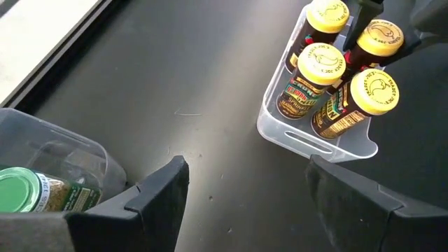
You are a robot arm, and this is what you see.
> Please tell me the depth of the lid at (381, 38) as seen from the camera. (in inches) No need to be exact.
Roughly 10 in
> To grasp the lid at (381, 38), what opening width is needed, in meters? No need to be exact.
Roughly 0.04 m
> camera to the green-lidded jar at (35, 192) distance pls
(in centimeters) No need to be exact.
Roughly 18 cm
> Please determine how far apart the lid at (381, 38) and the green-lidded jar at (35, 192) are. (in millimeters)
Roughly 370 mm
